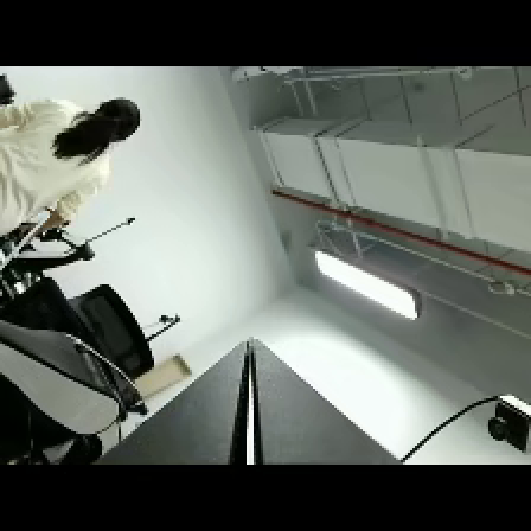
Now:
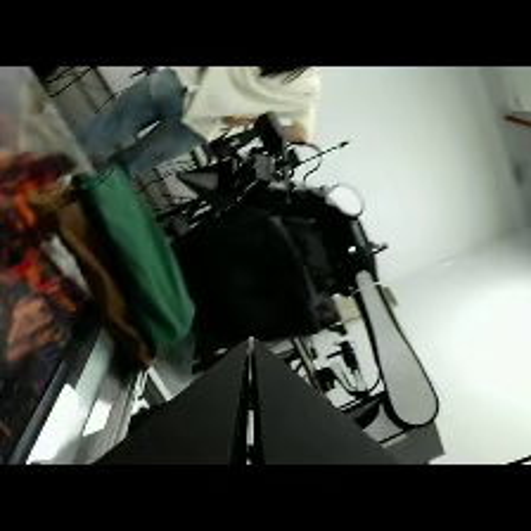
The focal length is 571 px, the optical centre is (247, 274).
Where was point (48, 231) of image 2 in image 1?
out of view
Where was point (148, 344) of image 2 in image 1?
out of view
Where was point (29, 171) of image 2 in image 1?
out of view
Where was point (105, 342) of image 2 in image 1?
out of view
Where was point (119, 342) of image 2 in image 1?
out of view
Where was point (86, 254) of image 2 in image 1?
out of view
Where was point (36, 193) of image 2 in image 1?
out of view
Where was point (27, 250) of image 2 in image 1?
out of view
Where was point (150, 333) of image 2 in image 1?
out of view
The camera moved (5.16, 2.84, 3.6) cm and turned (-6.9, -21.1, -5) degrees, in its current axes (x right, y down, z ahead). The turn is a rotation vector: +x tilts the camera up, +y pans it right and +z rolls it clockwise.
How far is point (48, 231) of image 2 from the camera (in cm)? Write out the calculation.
Same point in image 1: out of view, so can't triangulate
Depth by eye ≈ 82.0 cm
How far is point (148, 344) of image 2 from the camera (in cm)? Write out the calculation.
Same point in image 1: out of view, so can't triangulate
Depth by eye ≈ 92.3 cm
